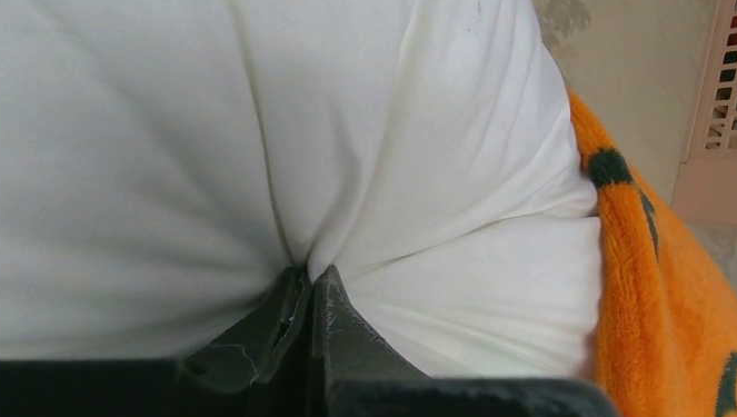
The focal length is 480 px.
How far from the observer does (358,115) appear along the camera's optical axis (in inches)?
6.21

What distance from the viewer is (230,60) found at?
15.1 cm

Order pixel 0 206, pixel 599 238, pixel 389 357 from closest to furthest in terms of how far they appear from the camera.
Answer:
pixel 389 357
pixel 0 206
pixel 599 238

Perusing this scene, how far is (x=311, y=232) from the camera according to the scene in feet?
0.520

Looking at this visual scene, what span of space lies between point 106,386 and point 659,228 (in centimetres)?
20.1

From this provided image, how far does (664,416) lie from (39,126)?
216mm

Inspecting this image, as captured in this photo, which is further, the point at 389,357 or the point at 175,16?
the point at 175,16

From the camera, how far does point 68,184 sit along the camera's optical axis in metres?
0.143

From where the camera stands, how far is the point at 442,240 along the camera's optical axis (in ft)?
0.557

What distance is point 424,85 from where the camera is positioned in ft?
0.530

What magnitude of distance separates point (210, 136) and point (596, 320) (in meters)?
0.149

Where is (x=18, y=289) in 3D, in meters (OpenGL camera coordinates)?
(-0.108, -0.025, -0.140)

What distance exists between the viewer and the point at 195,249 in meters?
0.154

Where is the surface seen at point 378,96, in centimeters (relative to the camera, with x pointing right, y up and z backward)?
(0.3, 3.7, -15.9)

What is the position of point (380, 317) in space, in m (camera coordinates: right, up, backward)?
(0.004, -0.036, -0.159)

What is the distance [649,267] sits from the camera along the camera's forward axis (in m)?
0.175

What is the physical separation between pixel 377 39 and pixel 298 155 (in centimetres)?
4.7

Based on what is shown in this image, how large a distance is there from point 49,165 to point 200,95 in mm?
52

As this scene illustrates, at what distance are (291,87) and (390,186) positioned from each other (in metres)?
0.046

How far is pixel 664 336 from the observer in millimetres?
168

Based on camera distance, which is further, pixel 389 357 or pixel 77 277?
pixel 77 277

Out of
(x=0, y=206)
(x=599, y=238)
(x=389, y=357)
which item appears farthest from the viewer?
(x=599, y=238)

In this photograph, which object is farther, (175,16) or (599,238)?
(599,238)
